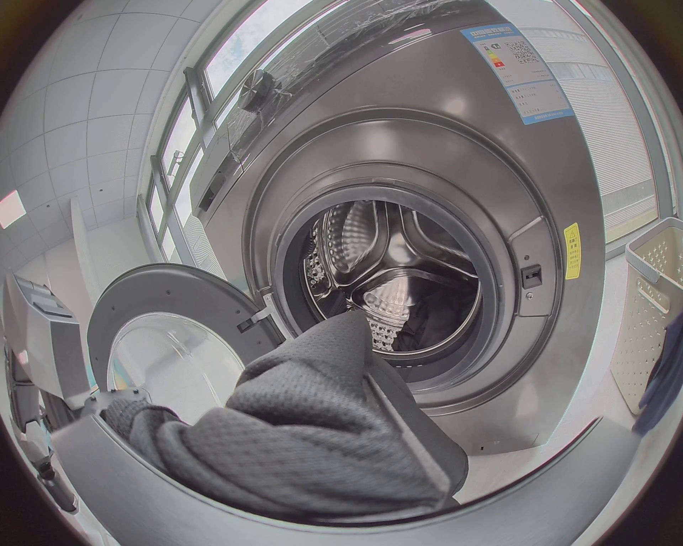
<question>What distance separates point [223, 186] from the camera?</question>
<answer>About 0.261 meters.</answer>
<question>Would you say point [213, 209] is behind the drum, depth-wise, from the camera's view?</question>
<answer>Nope.</answer>
